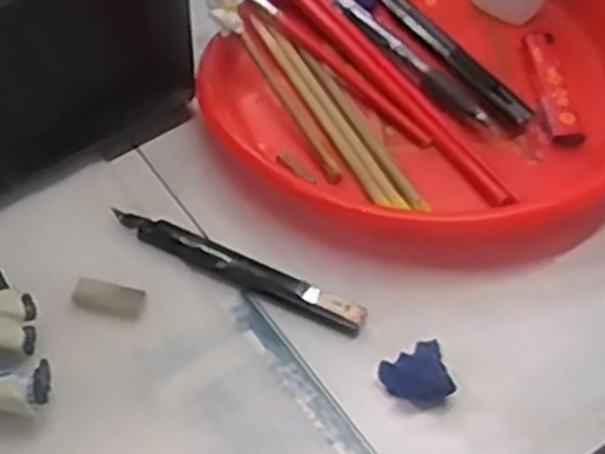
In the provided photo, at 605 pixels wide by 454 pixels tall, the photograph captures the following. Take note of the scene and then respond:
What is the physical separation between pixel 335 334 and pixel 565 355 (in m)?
0.111

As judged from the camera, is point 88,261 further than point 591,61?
No

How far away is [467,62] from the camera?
20.14 inches

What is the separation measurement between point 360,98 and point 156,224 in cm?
14.3

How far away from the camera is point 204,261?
0.430 meters

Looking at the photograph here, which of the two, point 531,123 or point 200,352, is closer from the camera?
point 200,352

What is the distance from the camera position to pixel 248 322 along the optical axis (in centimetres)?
41.5

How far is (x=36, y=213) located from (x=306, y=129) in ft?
0.515

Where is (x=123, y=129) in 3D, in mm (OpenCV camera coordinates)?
(-101, -55, 473)

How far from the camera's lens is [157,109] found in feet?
1.556

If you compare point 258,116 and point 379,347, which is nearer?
point 379,347

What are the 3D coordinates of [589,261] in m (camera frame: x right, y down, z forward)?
(0.144, 0.018, 0.446)

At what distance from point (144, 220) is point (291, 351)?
0.105 m

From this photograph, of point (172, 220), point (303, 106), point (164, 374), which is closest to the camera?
point (164, 374)

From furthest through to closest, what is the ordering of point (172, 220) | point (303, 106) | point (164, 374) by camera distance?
point (303, 106)
point (172, 220)
point (164, 374)

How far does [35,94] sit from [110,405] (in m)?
0.175

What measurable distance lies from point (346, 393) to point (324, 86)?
0.623 ft

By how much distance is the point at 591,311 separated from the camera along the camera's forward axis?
1.424ft

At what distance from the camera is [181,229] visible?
1.444 ft

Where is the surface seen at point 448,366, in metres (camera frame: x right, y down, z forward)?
(0.068, 0.066, 0.403)

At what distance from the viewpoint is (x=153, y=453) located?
36.7 centimetres

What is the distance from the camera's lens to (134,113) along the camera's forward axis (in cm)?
47.2

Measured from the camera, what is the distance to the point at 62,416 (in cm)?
37.1
